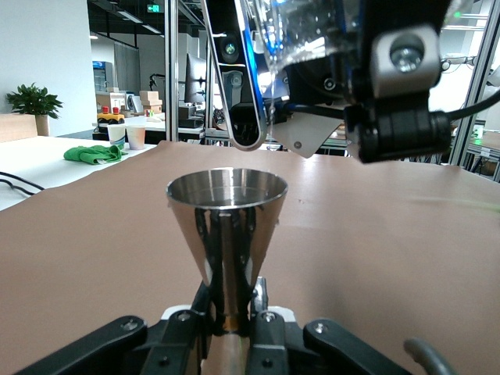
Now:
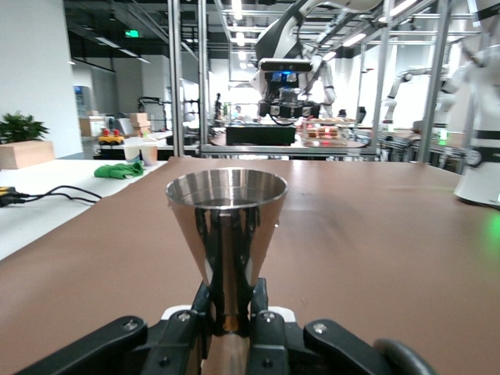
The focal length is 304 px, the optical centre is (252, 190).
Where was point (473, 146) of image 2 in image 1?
out of view
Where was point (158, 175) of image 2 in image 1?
[136, 162]
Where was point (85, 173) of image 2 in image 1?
[57, 155]
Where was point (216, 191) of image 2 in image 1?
moved
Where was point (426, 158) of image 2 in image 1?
[462, 161]
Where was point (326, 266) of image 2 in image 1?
hidden
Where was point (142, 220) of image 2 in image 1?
[70, 226]
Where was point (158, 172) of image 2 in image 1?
[139, 158]
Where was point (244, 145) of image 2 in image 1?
hidden
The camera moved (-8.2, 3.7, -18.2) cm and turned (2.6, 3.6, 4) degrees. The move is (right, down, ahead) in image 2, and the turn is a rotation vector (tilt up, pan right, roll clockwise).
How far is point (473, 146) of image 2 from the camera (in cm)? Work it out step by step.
In image 1: out of view, so can't triangulate
Depth ≈ 77.7 cm
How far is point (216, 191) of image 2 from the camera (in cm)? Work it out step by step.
In image 1: it moved, so can't triangulate
Depth ≈ 13.6 cm
